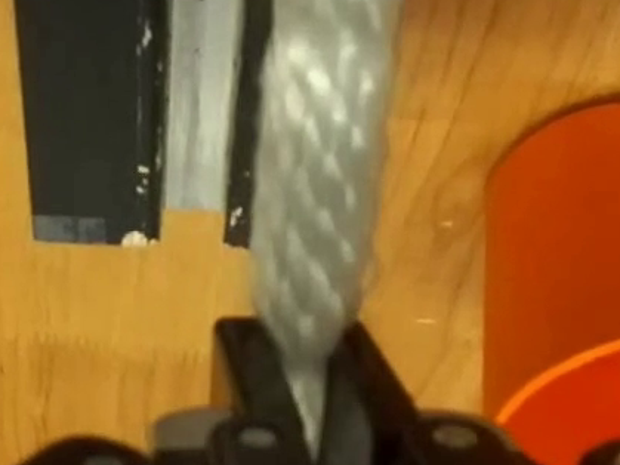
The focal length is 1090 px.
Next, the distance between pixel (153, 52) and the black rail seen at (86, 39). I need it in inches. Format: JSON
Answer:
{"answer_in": 0.5}
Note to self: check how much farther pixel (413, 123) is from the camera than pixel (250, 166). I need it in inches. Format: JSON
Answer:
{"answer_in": 2.7}
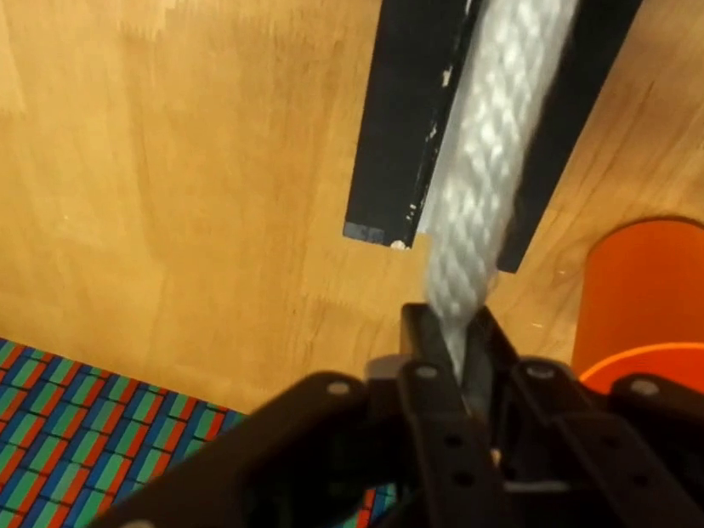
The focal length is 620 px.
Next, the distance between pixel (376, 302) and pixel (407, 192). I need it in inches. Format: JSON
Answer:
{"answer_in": 5.5}
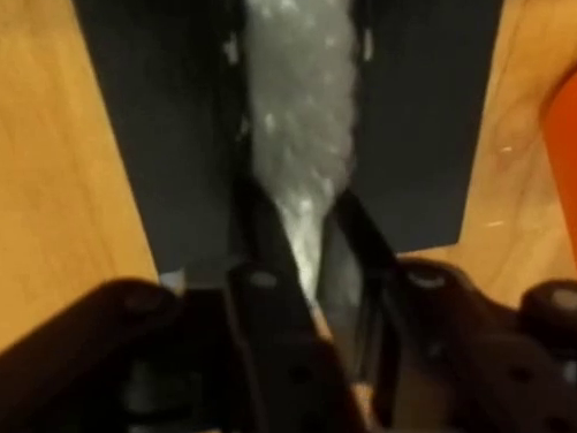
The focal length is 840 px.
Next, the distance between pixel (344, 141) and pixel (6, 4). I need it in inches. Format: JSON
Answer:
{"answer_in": 3.7}
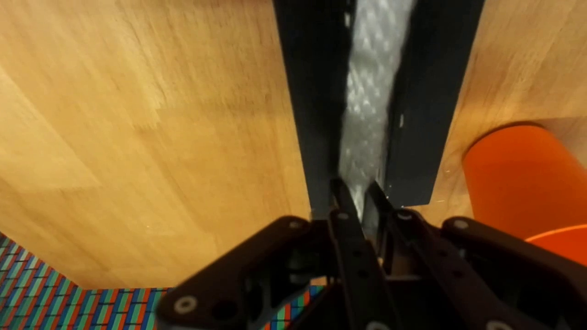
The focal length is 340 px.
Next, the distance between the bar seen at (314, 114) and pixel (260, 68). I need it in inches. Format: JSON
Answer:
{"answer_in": 2.7}
